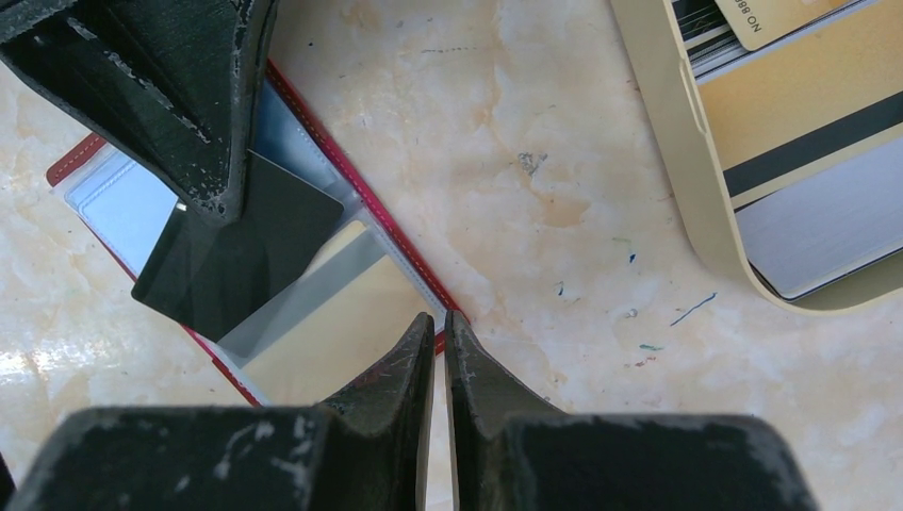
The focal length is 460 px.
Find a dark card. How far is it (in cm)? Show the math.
Position in the image: (220, 268)
Edges: (172, 212), (292, 282)
Apparent size = √((292 − 172)² + (282 − 212)²) = 139 px
Physical size ≈ 5.3 cm
Depth = focal length × physical size / apparent size = 460 × 5.3 / 139 = 17.5 cm
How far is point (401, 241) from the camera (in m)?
0.19
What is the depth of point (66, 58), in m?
0.13
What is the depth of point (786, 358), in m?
0.21
